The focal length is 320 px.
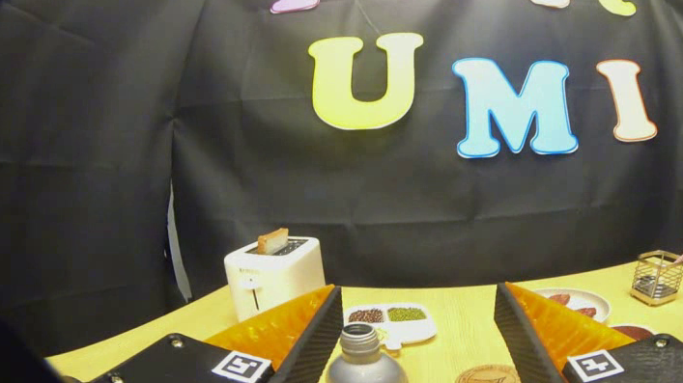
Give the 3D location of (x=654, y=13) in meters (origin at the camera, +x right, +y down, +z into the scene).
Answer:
(1.120, -0.770, 0.541)

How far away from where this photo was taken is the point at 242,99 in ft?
2.864

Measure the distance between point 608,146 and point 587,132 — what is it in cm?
8.1

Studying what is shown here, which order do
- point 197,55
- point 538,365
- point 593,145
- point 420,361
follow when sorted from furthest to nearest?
point 197,55
point 593,145
point 420,361
point 538,365

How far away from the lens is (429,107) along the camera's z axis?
752mm

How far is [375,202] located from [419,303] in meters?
0.308

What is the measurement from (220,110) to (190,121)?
0.404 feet

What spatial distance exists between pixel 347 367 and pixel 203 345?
0.504 feet

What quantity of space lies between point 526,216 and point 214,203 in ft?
2.829

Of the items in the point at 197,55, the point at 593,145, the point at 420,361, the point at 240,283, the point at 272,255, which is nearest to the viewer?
the point at 420,361

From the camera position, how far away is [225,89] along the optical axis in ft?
2.910

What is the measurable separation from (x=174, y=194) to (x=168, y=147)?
0.169 metres

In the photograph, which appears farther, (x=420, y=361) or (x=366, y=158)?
(x=366, y=158)

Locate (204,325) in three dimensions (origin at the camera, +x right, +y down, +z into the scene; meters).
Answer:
(-0.286, 0.298, 0.529)

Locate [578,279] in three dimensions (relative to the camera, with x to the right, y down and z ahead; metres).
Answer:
(0.530, 0.257, 0.563)

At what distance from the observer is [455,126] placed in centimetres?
73.6

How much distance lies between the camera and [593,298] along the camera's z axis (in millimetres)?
420

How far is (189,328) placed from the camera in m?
0.507

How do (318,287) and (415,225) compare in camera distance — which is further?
(415,225)

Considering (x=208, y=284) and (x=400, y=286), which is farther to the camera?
(x=208, y=284)

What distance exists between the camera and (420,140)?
75.8 centimetres

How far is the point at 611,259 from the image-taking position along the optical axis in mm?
628

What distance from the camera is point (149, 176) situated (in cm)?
84.1
